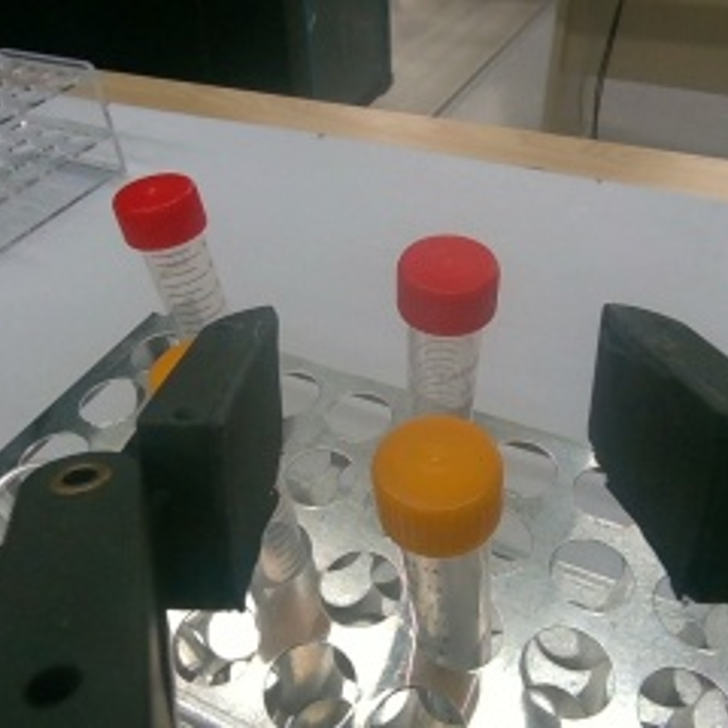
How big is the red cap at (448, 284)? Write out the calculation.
True size ~ 2.1 cm
Endpoints: (448, 238), (448, 335)
Apparent size = 335 - 238 = 97 px
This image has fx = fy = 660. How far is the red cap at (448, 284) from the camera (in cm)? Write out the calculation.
Depth = focal length * true size / apparent size = 660 * 2.1 / 97 = 14.3 cm
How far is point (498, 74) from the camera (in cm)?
243.2
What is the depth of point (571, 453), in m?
0.18
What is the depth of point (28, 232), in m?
0.40
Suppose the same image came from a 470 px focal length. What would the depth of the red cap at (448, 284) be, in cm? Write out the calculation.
Depth = focal length * true size / apparent size = 470 * 2.1 / 97 = 10.2 cm
